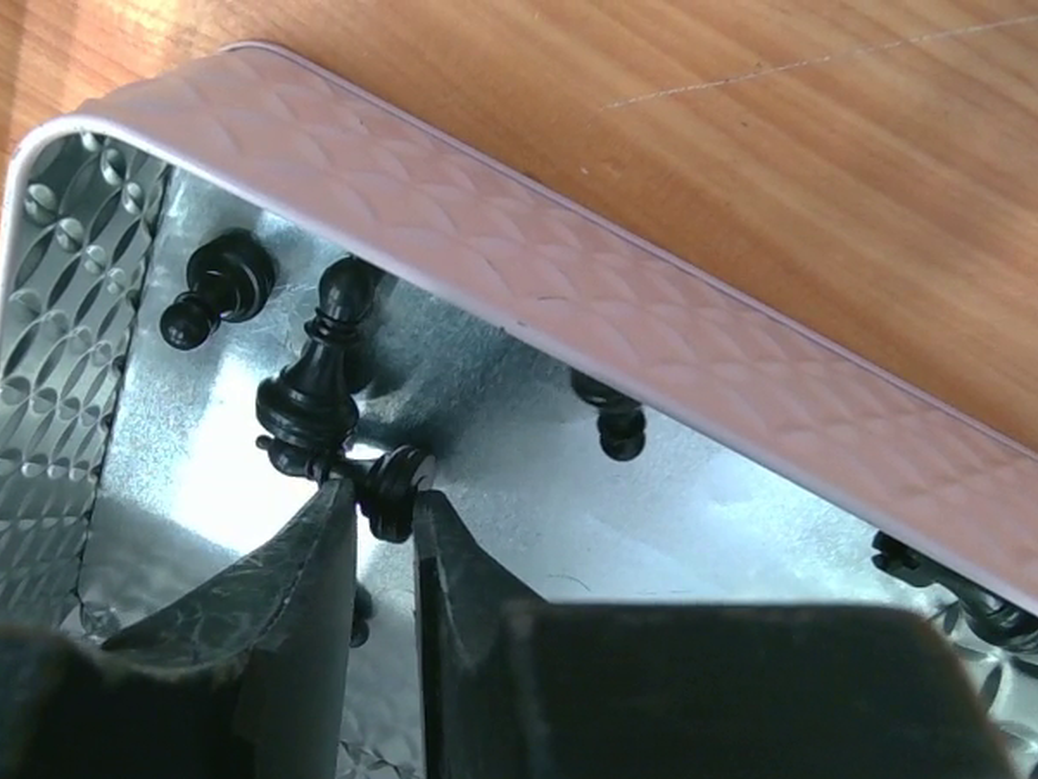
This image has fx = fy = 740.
The estimated depth of the small black pawn located at (x=228, y=268) from the camera is 5.2 inches.
The width across the small black pawn located at (x=228, y=268) works out to 0.5 inches.
